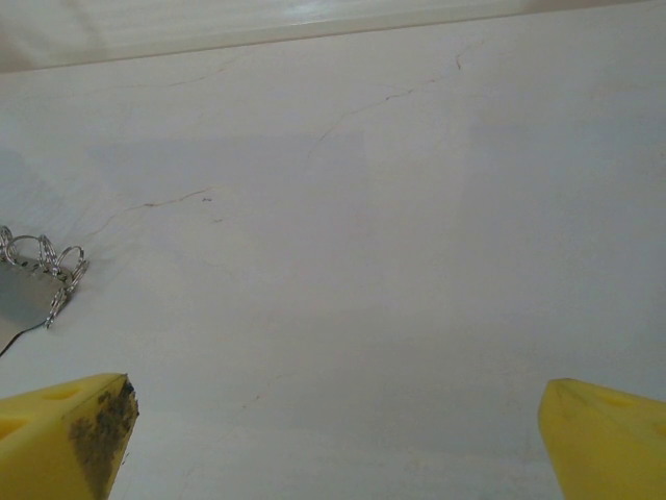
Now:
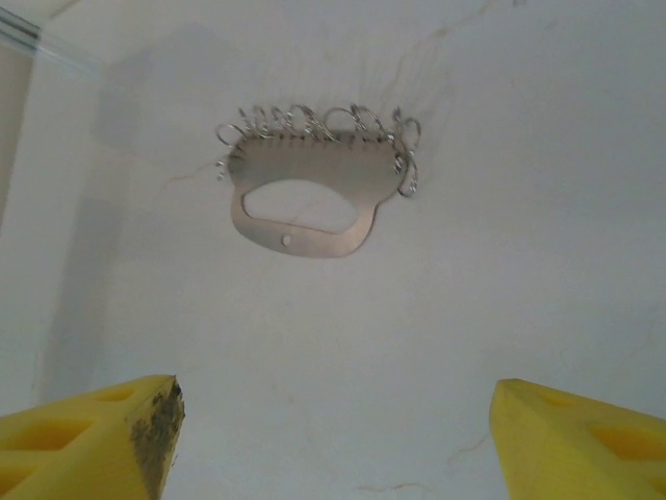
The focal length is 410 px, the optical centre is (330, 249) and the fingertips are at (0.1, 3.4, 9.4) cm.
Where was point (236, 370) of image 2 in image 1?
out of view
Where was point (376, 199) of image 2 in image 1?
[21, 326]
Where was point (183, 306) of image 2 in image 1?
out of view
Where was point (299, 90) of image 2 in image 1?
[19, 216]
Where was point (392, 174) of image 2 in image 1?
[48, 306]
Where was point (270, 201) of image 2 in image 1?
out of view
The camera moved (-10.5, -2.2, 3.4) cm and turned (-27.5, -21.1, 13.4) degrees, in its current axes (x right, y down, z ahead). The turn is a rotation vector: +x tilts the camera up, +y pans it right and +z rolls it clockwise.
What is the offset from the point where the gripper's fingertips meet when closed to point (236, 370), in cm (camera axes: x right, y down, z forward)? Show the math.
Match in image 1: out of view, so can't triangulate
Estimated depth ≈ 28.2 cm
Right of the camera = (x − centre x) × depth / focal length = (236 − 330) × 28.2 / 410 = -6.5 cm
Down from the camera = (y − centre y) × depth / focal length = (370 − 249) × 28.2 / 410 = 8.3 cm
From the fingertips = (right, down, depth) − fingertips = (-6.5, 8.3, 28.2) − (0.1, 3.4, 9.4) = (-6.6, 4.9, 18.8) cm
Between the fingers? no
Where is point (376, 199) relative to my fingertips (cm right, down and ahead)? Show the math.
Match in image 1: (21, 326)
Lens distortion: small
Corrected for the turn = (21, 326) rotated by (27.5, 21.1, -13.4) degrees = (214, 171)
Shift in x = 214 − 376 = -162 px
Pixels from centre = 214 − 330 = -116 px
Depth = (focal length × move right − pixels from centre × move ahead) / shift = (410 × (-10.5) − (-116) × 3.4) / (-162) = (-4305 − (-394.4)) / (-162) = -3910.6 / (-162) = 24.1 cm
Right of the camera = (x − centre x) × depth / focal length = (376 − 330) × 24.1 / 410 = 2.7 cm
Down from the camera = (y − centre y) × depth / focal length = (199 − 249) × 24.1 / 410 = -2.9 cm
From the fingertips = (right, down, depth) − fingertips = (2.7, -2.9, 24.1) − (0.1, 3.4, 9.4) = (2.6, -6.3, 14.7) cm
Between the fingers? no
